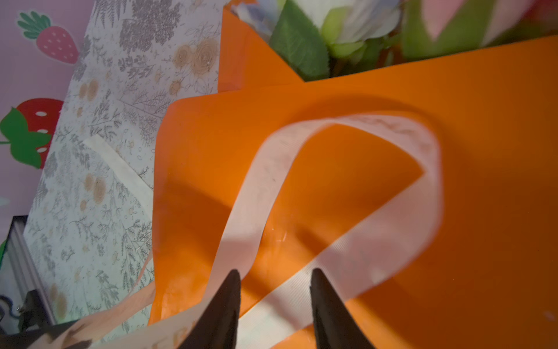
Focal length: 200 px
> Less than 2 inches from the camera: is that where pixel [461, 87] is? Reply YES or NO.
NO
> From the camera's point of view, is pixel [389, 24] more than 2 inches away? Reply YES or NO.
YES
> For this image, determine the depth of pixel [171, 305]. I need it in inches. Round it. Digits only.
6
